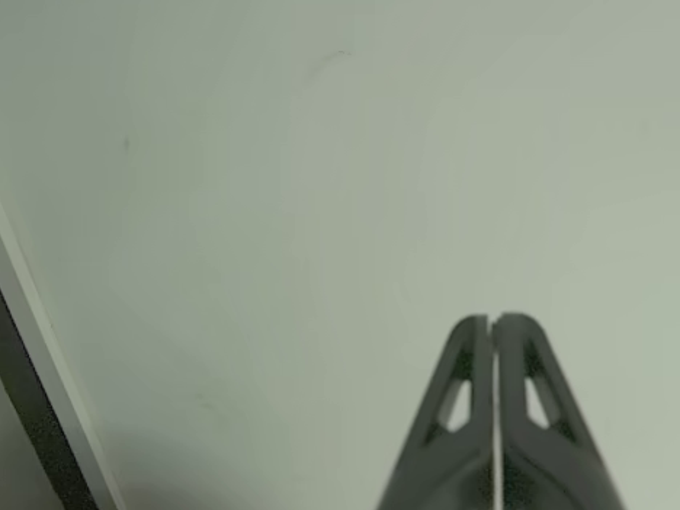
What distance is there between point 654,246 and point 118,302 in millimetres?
495

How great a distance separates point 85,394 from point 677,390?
0.606m

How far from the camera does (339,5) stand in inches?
20.67

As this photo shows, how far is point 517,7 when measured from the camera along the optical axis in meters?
0.498

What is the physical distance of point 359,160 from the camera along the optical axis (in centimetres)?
58.6

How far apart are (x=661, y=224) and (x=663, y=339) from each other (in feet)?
0.404

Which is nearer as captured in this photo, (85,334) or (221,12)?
(221,12)

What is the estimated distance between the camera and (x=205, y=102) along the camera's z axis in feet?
1.924

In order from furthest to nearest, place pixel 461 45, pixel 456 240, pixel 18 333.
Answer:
pixel 18 333
pixel 456 240
pixel 461 45

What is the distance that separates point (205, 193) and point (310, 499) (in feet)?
1.262

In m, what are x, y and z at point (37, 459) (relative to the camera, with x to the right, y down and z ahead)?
(-0.327, 0.226, 0.839)

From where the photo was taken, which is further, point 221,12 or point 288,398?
point 288,398

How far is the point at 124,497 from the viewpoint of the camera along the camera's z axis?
0.869 meters

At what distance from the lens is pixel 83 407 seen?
0.795 metres

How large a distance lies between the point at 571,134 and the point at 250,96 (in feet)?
0.825

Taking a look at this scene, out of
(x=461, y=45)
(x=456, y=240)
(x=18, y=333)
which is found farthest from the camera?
(x=18, y=333)

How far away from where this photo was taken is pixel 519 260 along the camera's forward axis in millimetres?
604

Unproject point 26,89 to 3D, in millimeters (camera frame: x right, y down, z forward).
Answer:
(-242, -130, 613)

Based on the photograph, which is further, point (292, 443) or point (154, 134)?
point (292, 443)

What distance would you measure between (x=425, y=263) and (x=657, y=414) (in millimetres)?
287

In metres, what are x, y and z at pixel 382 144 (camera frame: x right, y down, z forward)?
(0.036, -0.089, 0.573)

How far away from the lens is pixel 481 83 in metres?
0.531

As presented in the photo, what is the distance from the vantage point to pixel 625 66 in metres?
0.501
